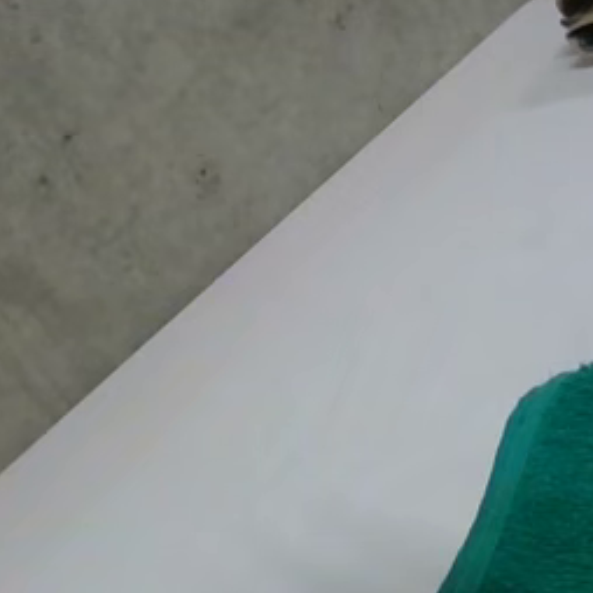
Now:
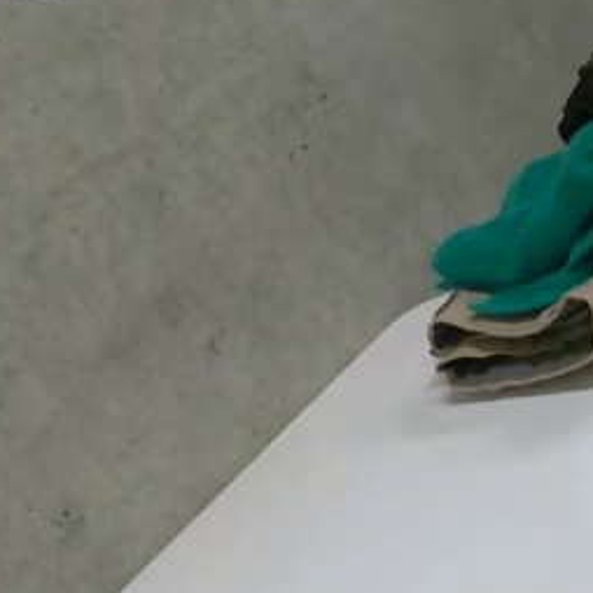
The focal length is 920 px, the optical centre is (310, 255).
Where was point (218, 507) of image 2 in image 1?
[344, 175]
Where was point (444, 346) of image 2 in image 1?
[575, 13]
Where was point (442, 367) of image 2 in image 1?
[572, 35]
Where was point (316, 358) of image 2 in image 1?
[442, 39]
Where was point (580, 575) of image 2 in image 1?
out of view
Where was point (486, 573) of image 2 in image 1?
out of view
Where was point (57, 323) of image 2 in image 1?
out of view
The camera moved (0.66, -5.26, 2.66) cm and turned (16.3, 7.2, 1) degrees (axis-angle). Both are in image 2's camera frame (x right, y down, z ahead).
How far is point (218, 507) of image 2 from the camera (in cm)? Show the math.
In image 1: (344, 175)
Lens distortion: small
Without the rotation = (344, 175) rotated by (-16.3, -7.2, -1) degrees = (228, 440)
Disparity in y = 440 - 507 = -67 px
Pixels from centre = 440 - 255 = 185 px
Depth = (focal length · move down - pixels from centre · move ahead) / disparity = (920 · (-5.26) - 185 · 2.66) / (-67) = (-4839.2 - 492.1) / (-67) = -5331.3 / (-67) = 79.6 cm
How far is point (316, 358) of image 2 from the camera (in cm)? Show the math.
In image 1: (442, 39)
Lens distortion: small
Without the rotation = (442, 39) rotated by (-16.3, -7.2, -1) degrees = (322, 305)
Disparity in y = 305 - 358 = -53 px
Pixels from centre = 305 - 255 = 50 px
Depth = (focal length · move down - pixels from centre · move ahead) / disparity = (920 · (-5.26) - 50 · 2.66) / (-53) = (-4839.2 - 133) / (-53) = -4972.2 / (-53) = 93.8 cm
